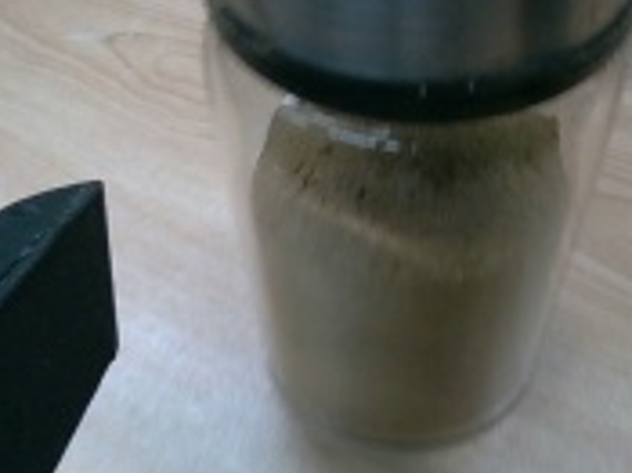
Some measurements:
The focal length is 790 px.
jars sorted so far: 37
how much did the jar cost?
i can't tell its price from a photo.
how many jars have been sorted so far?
37 jars have been sorted so far.
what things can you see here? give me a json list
["clear jar of brownish powder with a dark and silvery lid", "pale wood-grain surface", "black gripper finger"]
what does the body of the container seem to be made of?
it looks like clear glass, though it could be clear plastic.
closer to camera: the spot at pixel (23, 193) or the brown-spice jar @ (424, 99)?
I'd say the brown-spice jar @ (424, 99).
